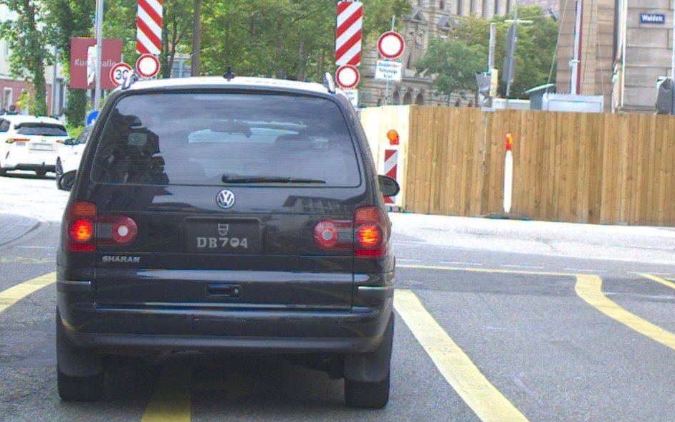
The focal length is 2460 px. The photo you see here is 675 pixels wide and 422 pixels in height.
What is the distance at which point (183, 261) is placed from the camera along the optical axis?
1198 cm

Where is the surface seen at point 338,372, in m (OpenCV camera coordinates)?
(0.01, 0.84, 12.80)

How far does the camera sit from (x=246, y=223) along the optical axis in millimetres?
11932

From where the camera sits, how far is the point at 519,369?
51.6ft

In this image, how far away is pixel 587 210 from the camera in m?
44.4

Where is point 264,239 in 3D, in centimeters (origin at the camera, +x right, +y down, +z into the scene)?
(-36, 14, 1199)

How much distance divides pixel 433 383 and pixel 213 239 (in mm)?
3010

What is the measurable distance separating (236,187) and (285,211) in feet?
0.89

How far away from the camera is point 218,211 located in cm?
1197

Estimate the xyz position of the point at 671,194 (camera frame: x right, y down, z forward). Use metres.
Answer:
(5.96, -0.30, 44.25)

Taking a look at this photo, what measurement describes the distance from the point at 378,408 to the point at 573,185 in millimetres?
32286

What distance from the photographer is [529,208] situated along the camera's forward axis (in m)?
44.5

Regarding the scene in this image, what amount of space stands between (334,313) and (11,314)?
6841mm

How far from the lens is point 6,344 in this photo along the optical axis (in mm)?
16300

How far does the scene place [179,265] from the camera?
12023 millimetres

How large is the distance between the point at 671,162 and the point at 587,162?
1.48 metres

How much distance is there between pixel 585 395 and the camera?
14.4 metres
